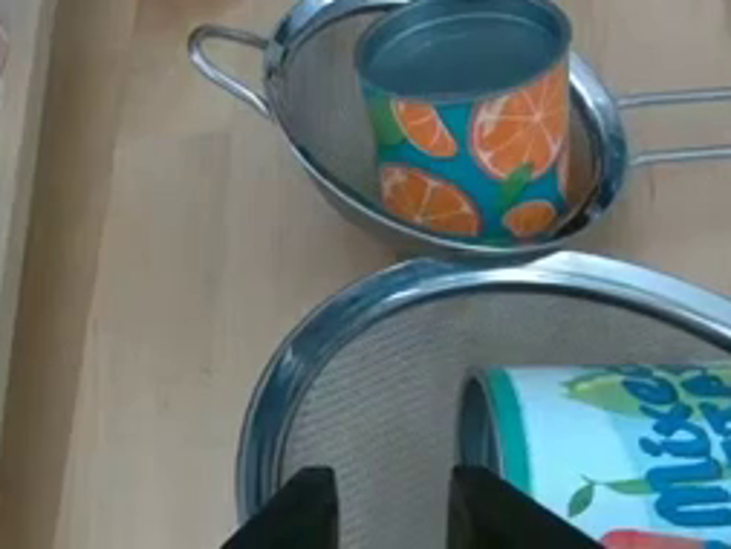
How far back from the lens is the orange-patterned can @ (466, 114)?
27.1 cm
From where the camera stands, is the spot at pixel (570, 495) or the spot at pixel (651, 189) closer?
the spot at pixel (570, 495)
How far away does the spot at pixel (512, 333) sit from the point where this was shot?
27.3 cm
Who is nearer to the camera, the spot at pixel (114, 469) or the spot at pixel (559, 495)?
the spot at pixel (559, 495)
